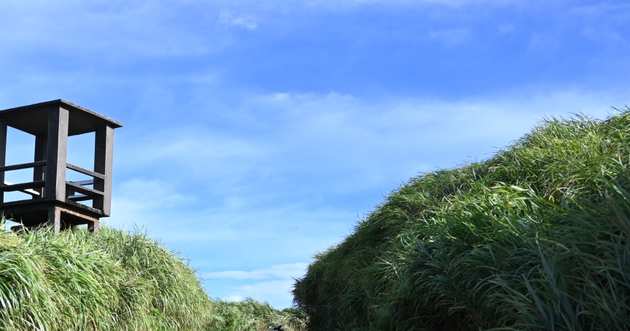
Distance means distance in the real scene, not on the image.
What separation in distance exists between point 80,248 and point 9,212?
525 cm

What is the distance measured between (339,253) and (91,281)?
6842 millimetres

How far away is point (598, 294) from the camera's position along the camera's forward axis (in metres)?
5.07

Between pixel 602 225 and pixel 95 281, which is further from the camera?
pixel 95 281

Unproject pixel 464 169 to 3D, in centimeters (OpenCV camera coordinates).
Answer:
(241, 6, 1233)

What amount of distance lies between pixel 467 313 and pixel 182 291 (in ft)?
39.9

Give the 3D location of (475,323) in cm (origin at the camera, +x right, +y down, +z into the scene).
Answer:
(159, 159, 760)

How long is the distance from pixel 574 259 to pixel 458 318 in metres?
2.67

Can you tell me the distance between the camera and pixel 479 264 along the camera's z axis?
721cm

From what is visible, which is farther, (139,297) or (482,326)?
(139,297)

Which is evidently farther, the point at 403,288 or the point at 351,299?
the point at 351,299

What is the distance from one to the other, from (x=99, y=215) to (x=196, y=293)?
11.9 ft

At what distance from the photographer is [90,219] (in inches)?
695

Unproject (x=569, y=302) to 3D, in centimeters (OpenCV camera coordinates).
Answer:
(176, 96, 538)

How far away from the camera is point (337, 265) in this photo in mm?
15371

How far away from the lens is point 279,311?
37.1 m

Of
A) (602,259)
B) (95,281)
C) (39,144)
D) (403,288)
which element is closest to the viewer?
(602,259)

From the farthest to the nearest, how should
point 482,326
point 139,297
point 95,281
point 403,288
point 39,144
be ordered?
point 39,144
point 139,297
point 95,281
point 403,288
point 482,326

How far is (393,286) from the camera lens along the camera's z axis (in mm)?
9303

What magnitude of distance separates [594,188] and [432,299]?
2.05 meters

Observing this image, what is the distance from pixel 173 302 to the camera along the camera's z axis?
18.1 m

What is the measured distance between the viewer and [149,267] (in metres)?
18.1

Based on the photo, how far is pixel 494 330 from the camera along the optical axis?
638 centimetres
